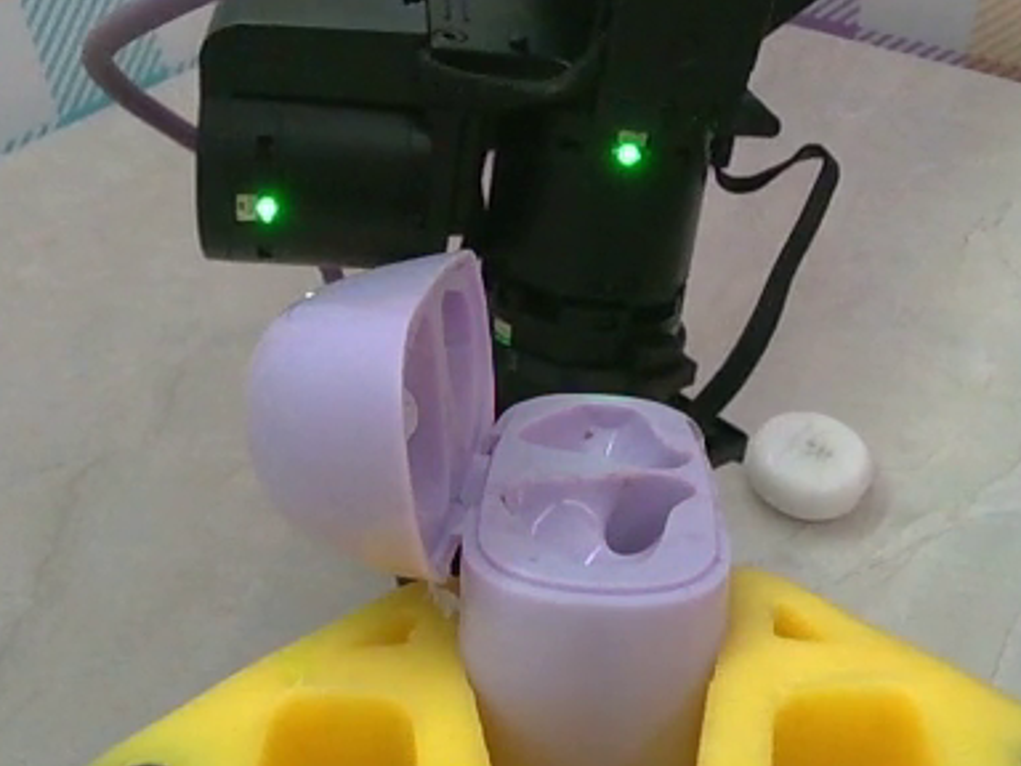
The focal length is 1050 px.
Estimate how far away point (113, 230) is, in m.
0.574
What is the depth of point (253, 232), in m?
0.240
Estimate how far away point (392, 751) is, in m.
0.073
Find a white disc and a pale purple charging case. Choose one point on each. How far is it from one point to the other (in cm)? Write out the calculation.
White disc: at (809, 466), depth ≈ 40.8 cm
Pale purple charging case: at (594, 613), depth ≈ 7.1 cm
Gap in the image plane ≈ 10.5 cm
Depth gap = 40.8 - 7.1 = 33.7 cm
Total distance = sqrt(gap in the image plane^2 + depth gap^2) = sqrt(10.5^2 + 33.7^2) = 35.3 cm
